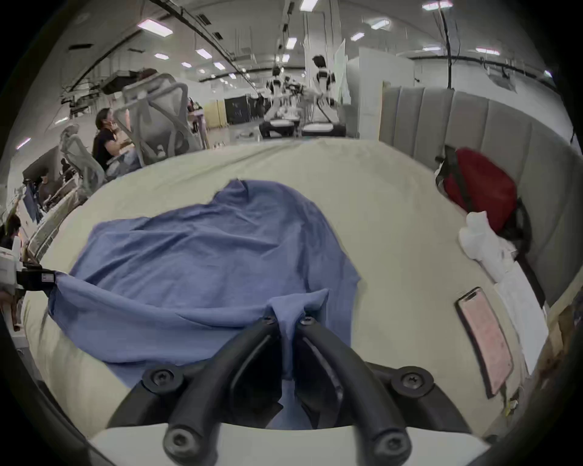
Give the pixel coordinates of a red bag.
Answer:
[482, 190]

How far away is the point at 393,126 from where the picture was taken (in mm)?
664

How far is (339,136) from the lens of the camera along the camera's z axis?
2368 millimetres

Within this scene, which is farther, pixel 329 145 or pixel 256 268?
pixel 329 145

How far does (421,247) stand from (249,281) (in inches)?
10.60

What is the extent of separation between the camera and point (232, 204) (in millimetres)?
322

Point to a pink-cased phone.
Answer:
[486,340]

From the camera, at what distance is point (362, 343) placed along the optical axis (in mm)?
141

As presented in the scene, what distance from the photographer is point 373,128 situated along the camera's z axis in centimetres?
230.8

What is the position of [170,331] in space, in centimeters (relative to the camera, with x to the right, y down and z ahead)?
(-12.2, 9.9, 12.8)

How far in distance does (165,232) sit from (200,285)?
0.483ft

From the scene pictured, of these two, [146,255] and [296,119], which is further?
[296,119]

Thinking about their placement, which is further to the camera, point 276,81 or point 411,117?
point 276,81

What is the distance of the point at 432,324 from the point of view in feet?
0.460

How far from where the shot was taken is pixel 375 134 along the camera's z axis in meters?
2.370

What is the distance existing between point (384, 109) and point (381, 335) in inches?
40.50

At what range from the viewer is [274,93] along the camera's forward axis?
252.1 centimetres

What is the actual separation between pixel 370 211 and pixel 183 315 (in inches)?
13.15

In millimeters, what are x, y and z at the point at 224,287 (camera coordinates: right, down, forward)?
(-80, 65, 189)
